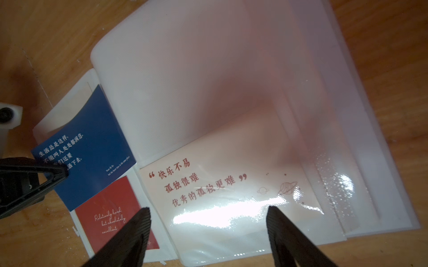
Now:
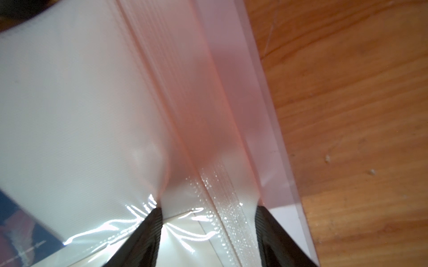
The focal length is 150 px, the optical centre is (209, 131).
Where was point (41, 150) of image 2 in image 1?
[164, 68]
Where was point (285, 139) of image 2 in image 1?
[343, 36]
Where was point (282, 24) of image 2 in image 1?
out of view
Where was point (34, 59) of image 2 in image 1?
[168, 10]
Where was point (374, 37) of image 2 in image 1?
out of view
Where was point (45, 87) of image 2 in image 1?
[172, 25]
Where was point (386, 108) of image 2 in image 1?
out of view
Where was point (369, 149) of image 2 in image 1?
out of view
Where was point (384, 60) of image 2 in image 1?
out of view
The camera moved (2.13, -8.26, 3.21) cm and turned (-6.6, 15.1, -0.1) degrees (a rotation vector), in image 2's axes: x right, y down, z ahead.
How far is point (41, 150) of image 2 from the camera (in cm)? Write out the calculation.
In image 1: (164, 68)
Lens distortion: small
Corrected for the turn = (164, 68) rotated by (6.6, -15.1, 0.1) degrees = (111, 36)
Disparity in y = 36 - 150 = -114 px
Pixels from centre = 36 - 131 = -95 px
Depth = (focal length × move down - pixels from centre × move ahead) / disparity = (150 × (-8.26) - (-95) × 3.21) / (-114) = (-1239 - (-304.95)) / (-114) = -934.05 / (-114) = 8.2 cm
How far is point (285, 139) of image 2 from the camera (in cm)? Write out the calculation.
In image 1: (343, 36)
Lens distortion: small, but non-square pixels can throw off triangulation
Depth ≈ 9.1 cm
